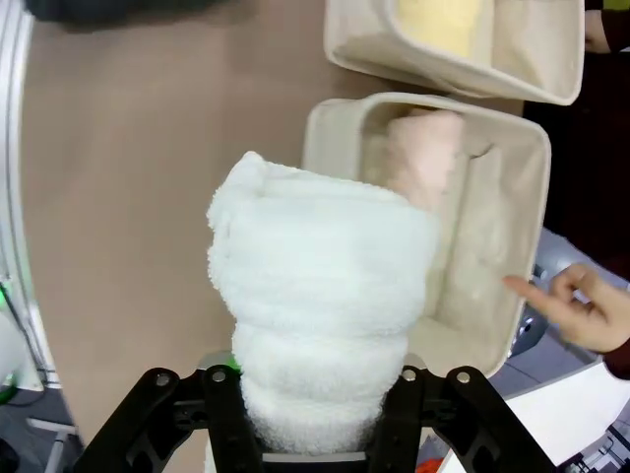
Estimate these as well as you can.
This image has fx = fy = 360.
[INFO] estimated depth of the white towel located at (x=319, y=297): 8.7 centimetres
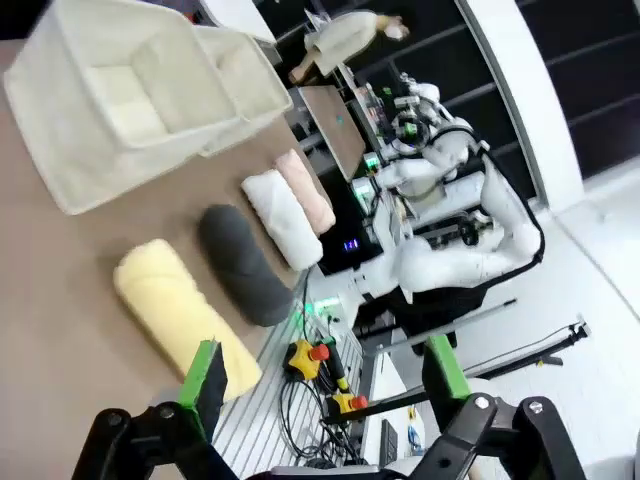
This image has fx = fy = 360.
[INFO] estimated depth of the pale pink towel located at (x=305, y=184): 86.7 centimetres
